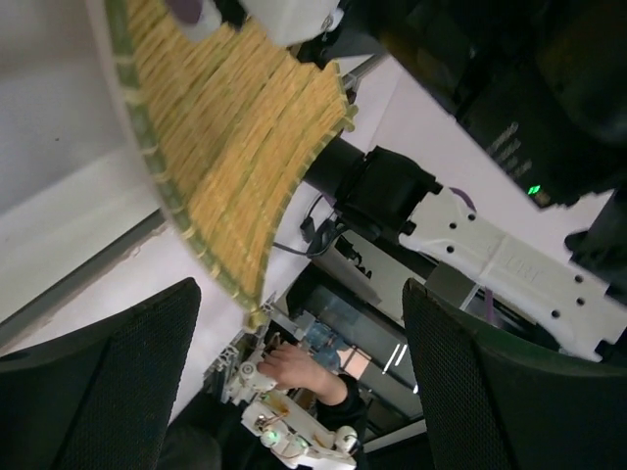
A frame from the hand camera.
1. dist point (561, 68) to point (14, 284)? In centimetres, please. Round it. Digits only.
24
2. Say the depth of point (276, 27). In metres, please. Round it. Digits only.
0.10
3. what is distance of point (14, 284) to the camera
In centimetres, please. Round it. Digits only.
19
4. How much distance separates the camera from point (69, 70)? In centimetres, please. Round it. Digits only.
15
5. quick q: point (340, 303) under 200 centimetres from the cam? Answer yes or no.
no
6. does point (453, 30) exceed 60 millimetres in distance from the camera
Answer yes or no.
yes
